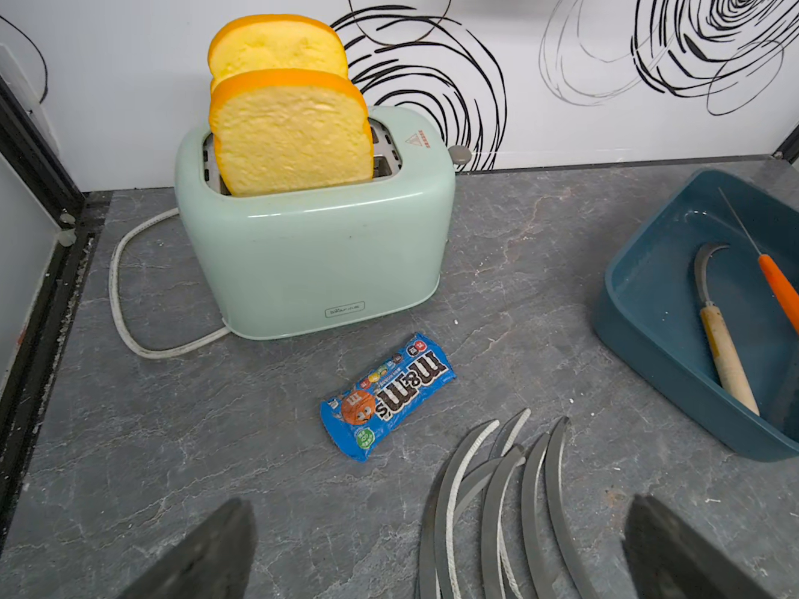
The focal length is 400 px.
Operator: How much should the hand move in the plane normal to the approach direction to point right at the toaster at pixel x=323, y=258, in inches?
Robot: 3.7 in to the left; 1.8 in down.
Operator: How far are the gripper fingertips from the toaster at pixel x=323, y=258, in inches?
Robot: ~10.3 in.
